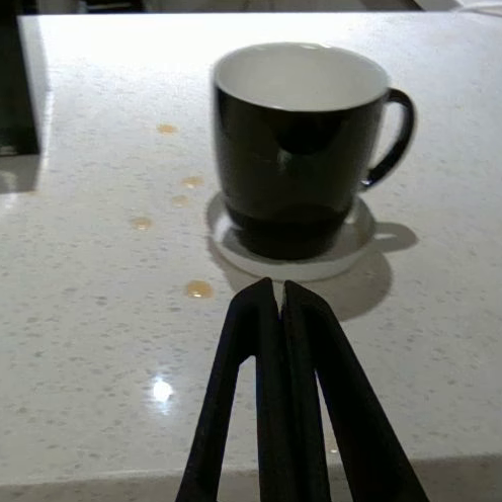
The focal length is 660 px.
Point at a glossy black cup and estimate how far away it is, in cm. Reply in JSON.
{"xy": [281, 118], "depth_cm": 31.4}
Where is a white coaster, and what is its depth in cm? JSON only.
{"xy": [326, 265], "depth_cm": 37.1}
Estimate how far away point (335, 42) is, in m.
0.667
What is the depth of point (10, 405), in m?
0.306
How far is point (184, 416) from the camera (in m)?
0.303
